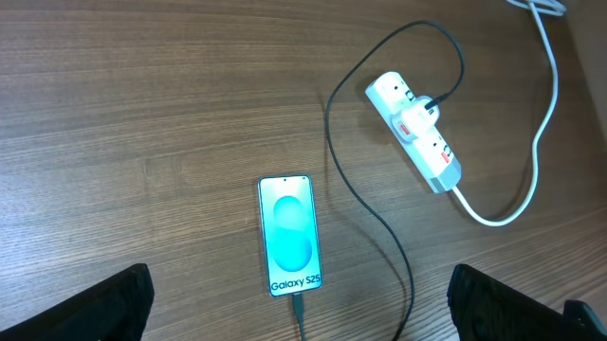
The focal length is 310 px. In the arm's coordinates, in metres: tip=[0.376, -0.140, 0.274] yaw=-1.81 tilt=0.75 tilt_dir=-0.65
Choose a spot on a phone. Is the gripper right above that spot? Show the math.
Phone: at (289, 231)
Spot straight below the gripper: (215, 249)
Offset right in the image ≈ 0.088 m
Offset up in the image ≈ 0.022 m
Image right, in the arm's axes = (cos(yaw), sin(yaw)) = (cos(-1.81), sin(-1.81)) = (-0.237, -0.972)
Image up, in the arm's axes = (-sin(yaw), cos(yaw)) = (0.972, -0.237)
Move = offset right * image right + offset up * image up = 0.088 * (-0.237, -0.972) + 0.022 * (0.972, -0.237) = (0.001, -0.091) m
Target = tip + move = (0.376, -0.140) + (0.001, -0.091) = (0.377, -0.231) m
Length of the move = sqrt(0.001^2 + (-0.091)^2) = 0.091 m
Lined up (within 0.02 m)? 0.091 >= 0.02, so no
